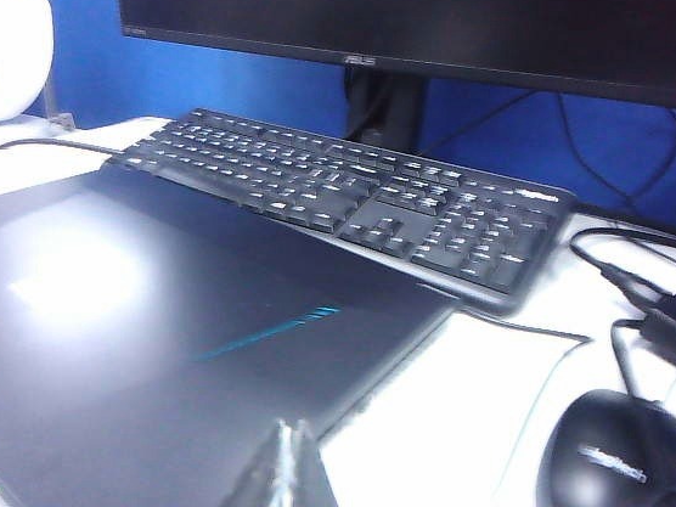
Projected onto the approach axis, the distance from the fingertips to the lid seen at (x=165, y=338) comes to 146 millimetres.
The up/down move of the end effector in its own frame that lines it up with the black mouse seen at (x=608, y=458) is 115 millimetres down.
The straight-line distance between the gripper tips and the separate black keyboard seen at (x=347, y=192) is 389 millimetres.
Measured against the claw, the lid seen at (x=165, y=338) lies left.
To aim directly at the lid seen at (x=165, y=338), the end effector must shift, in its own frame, down.
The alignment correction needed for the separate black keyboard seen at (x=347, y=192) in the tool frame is 6 millimetres right and 154 millimetres down.
